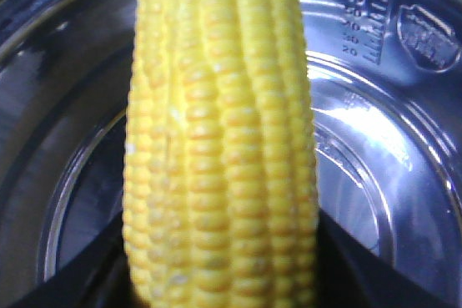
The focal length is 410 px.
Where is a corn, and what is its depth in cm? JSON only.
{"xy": [220, 207], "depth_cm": 8.3}
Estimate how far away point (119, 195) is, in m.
0.216
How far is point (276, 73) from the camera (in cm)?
9.2
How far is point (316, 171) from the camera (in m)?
0.097
